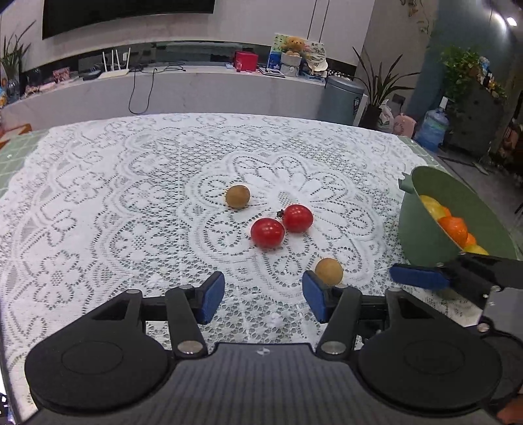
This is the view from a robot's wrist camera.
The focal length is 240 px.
Can you estimate how far the brown fruit seen at (238, 195) is from the red fruit seen at (267, 232) (cm)? Number only.
=> 6.1
Tell me how wide the brown fruit seen at (238, 195) is. [cm] Number only.
=> 2.7
Judging by the image, how wide do you think the red fruit seen at (267, 232) is (cm)? Number only.
=> 3.3
the depth at the green bowl seen at (425, 244) (cm)? Number only.
=> 20.7
the depth at the brown fruit seen at (238, 195) (cm)? Number only.
=> 26.5
Of the red fruit seen at (267, 232) and the grey bin seen at (342, 93), which sits deeper in the scene?
=> grey bin
